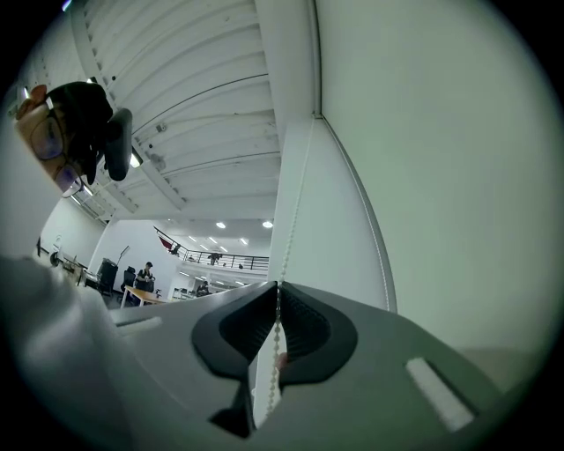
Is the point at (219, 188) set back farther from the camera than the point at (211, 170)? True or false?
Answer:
true
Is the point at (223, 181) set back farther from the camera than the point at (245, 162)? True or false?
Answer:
true
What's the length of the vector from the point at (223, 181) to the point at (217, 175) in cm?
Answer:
11
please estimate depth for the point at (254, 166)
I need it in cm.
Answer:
136
